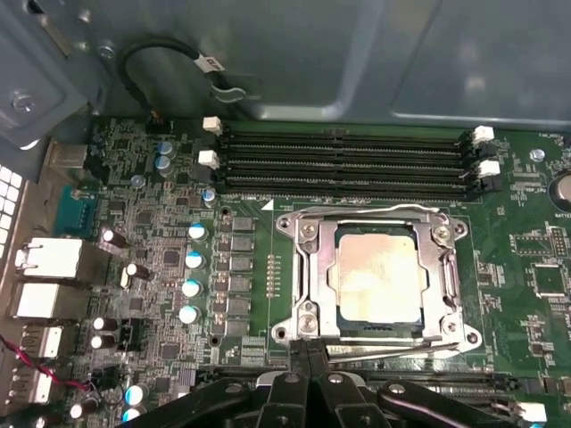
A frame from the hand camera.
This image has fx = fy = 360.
What's the depth of point (448, 143) in this frame? Give it in millimeters.
~202 mm.
Farther one, point (326, 186) or point (505, 44)?
Point (326, 186).
Give an estimate of the distance between point (157, 212) and point (505, 44). Give it in millimeters.
~183 mm.
I want to know how far point (157, 212) is from the camera. Give it in millimeters.
~190 mm.
Calculate the distance from point (425, 300) to point (22, 292). Give it in millimeters.
~181 mm.
What's the camera's distance to point (550, 194)? Give it in millimeters.
~197 mm.
What's the distance from my viewpoint to point (22, 292)? Give it in millimeters.
~148 mm.
Under 400 mm from the camera, point (425, 300)?
Yes.
